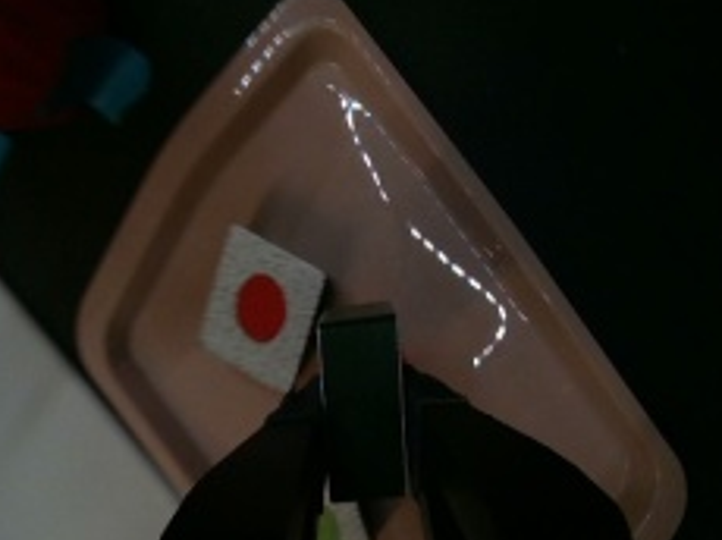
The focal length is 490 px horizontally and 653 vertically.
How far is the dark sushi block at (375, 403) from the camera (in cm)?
11.3
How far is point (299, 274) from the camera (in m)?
0.176
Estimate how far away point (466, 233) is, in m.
0.190
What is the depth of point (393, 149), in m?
0.189
